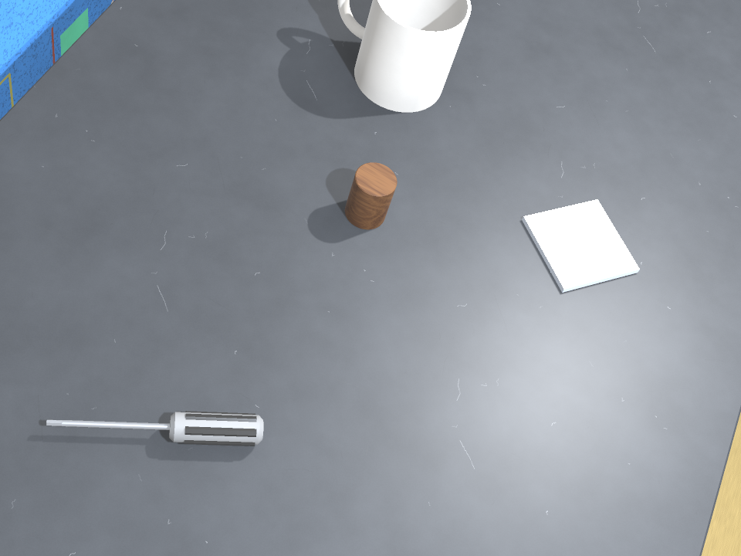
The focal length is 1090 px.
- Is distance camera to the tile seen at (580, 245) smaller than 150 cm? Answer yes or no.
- yes
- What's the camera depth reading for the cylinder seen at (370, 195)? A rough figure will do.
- about 84 cm
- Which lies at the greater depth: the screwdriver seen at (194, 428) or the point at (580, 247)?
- the point at (580, 247)
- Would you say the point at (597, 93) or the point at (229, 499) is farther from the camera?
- the point at (597, 93)
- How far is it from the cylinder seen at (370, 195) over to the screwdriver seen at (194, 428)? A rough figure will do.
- about 23 cm
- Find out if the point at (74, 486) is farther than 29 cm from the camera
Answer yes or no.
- yes
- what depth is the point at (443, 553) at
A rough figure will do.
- about 74 cm
